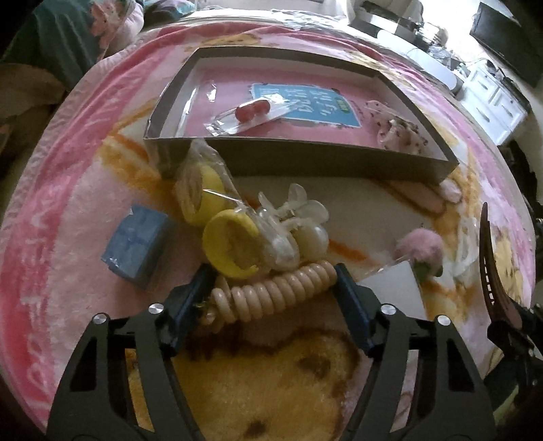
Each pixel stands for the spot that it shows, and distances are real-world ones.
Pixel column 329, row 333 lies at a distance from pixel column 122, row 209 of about 16 centimetres.
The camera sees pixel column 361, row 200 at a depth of 15 centimetres.
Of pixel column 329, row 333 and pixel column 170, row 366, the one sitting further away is pixel column 329, row 333.
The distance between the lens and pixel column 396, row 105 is 24 centimetres.
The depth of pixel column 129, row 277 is 8 centimetres.
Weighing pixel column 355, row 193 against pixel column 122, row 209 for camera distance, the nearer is pixel column 122, row 209.
